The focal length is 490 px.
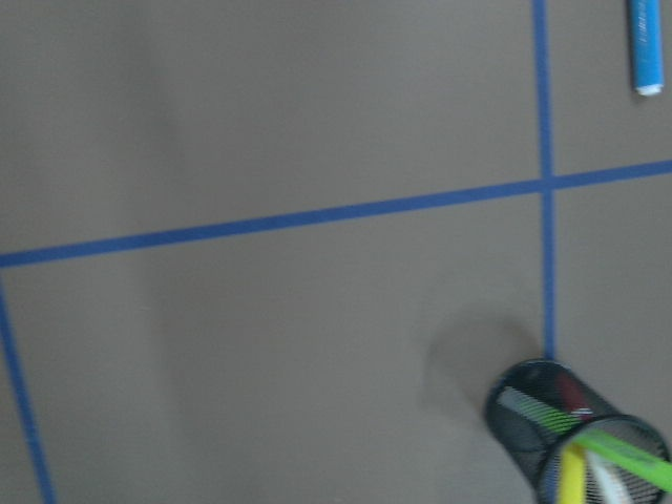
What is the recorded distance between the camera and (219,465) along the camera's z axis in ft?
1.257

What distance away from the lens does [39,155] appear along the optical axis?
1.064 feet

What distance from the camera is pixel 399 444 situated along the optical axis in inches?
15.44

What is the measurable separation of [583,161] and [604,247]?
0.226 ft

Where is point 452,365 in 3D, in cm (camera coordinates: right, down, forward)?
(9.1, 8.7, 38.1)

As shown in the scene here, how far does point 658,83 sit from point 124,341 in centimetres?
42.6

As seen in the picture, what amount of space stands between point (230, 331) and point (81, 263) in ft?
0.374

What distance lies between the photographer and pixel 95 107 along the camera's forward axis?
32.1cm

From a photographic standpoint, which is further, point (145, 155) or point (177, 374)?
point (177, 374)

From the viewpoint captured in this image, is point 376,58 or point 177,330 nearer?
point 376,58

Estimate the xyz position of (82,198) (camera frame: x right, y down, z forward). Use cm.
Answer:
(-17.3, -3.8, 33.2)

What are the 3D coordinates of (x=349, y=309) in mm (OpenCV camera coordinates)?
(10, 41, 364)

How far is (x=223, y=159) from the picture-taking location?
13.17 inches

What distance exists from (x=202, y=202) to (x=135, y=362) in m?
0.130

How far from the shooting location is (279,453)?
0.385 meters

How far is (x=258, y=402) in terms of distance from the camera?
37.4cm

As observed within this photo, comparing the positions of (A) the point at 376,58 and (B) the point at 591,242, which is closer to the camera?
(A) the point at 376,58

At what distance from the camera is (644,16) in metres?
0.335

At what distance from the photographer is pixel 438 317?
0.372 m

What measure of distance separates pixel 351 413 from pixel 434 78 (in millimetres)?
257

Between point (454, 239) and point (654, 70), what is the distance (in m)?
0.183
